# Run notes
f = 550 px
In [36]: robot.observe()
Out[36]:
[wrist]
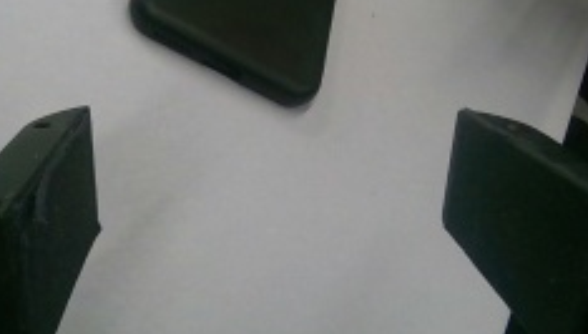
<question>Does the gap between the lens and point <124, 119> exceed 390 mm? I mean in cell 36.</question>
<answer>No.</answer>
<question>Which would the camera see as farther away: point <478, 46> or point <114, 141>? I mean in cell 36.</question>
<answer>point <478, 46></answer>
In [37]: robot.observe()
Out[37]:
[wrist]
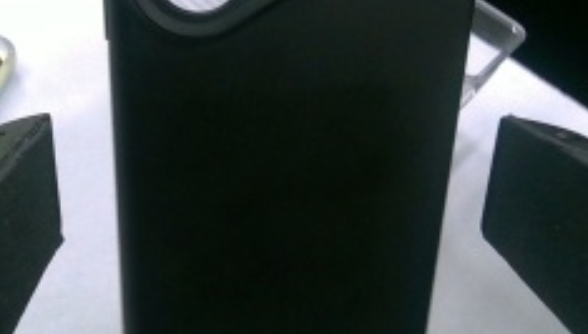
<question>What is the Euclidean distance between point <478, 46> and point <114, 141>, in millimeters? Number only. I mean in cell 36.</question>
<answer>210</answer>
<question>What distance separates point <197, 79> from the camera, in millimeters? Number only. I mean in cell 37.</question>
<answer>91</answer>
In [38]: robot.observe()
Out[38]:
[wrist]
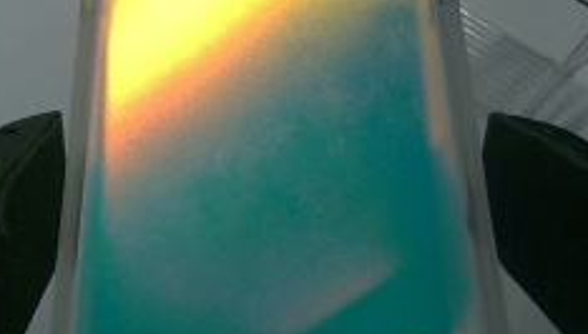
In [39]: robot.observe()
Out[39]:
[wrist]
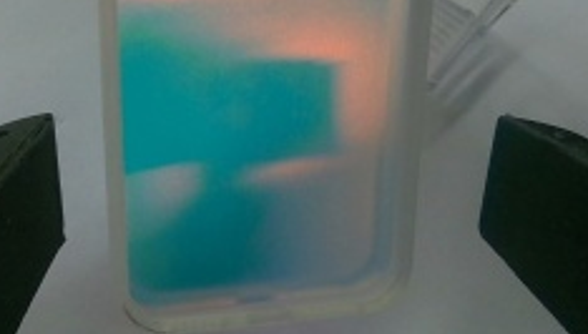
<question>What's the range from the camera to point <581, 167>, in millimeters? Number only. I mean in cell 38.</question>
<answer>87</answer>
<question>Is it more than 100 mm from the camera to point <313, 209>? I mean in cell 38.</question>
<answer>No.</answer>
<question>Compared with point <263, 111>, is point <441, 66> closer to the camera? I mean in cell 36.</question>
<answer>No.</answer>
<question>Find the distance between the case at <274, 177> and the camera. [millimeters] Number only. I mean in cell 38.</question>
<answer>83</answer>
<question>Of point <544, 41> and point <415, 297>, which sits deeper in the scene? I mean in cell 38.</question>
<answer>point <544, 41></answer>
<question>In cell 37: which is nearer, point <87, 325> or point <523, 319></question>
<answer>point <87, 325></answer>
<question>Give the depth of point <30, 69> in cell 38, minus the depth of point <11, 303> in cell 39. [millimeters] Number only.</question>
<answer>141</answer>
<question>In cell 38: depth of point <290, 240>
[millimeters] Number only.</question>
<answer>81</answer>
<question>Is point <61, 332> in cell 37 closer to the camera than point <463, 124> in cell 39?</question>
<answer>Yes.</answer>
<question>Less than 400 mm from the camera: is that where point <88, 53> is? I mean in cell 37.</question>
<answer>Yes.</answer>
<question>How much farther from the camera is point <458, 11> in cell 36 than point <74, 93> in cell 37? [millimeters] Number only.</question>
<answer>55</answer>
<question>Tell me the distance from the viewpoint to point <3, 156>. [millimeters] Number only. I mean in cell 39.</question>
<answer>74</answer>
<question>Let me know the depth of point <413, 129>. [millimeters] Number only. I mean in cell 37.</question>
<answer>98</answer>
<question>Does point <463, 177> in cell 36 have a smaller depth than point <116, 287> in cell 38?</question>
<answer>No.</answer>
